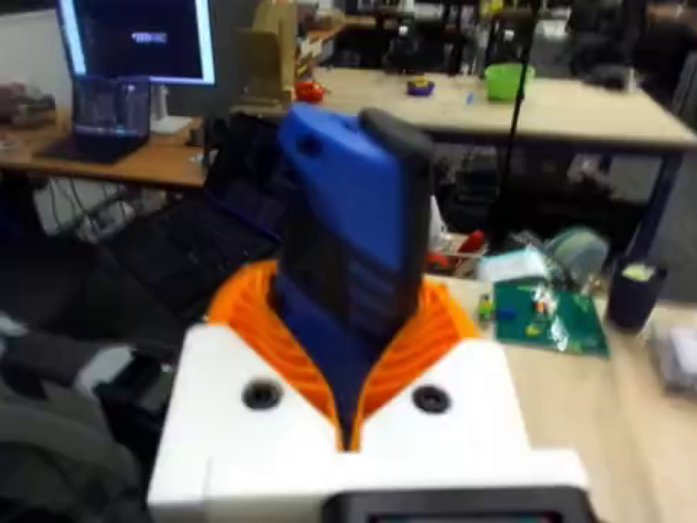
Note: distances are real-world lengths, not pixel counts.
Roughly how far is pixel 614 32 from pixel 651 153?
12.551ft

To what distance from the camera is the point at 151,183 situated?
156.9 centimetres

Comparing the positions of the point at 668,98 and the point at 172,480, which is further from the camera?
the point at 668,98

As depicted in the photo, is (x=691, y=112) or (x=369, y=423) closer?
(x=369, y=423)

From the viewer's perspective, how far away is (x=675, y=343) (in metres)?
0.751

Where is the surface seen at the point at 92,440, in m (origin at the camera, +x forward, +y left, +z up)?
(0.462, 0.226, -0.158)

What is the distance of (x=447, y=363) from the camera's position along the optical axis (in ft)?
0.498

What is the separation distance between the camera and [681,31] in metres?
4.785

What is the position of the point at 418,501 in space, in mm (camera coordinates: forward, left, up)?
(114, -15, -51)

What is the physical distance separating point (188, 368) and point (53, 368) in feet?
1.222

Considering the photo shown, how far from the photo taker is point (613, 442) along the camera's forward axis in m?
0.632

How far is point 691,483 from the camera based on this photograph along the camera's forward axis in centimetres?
58.8

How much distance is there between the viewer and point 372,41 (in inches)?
172.92

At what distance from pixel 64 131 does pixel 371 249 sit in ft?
6.953

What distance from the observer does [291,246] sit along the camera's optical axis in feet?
0.551

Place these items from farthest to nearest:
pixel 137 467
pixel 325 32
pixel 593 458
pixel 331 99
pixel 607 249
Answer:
pixel 325 32 → pixel 331 99 → pixel 607 249 → pixel 593 458 → pixel 137 467

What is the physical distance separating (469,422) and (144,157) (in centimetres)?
176.7

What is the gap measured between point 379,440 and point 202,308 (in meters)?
0.784

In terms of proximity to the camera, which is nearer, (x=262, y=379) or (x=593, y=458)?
(x=262, y=379)

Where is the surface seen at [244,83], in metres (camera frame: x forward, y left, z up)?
(2.317, 0.459, 0.786)

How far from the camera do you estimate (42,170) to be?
5.388ft

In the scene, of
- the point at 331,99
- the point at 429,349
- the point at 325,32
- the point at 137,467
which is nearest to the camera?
the point at 429,349

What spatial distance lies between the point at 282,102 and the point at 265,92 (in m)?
0.089
